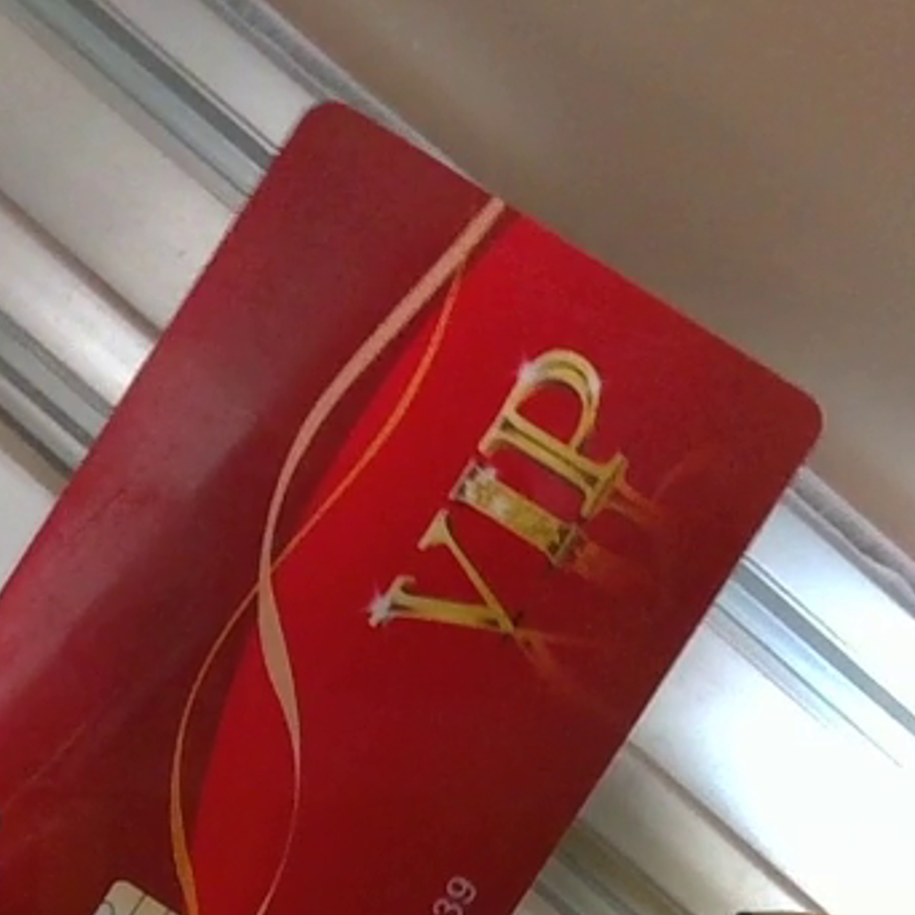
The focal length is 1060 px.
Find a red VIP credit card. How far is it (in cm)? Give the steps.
Location: (381, 560)
Endpoints: (66, 490), (573, 813)
Apparent span = √((573 − 66)² + (813 − 490)²) = 601 px
Real span ≈ 5.1 cm
Depth = focal length × real span / apparent span = 1060 × 5.1 / 601 = 9.0 cm
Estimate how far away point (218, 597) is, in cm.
8.9
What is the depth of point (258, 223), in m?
0.087
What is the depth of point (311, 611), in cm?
8.9
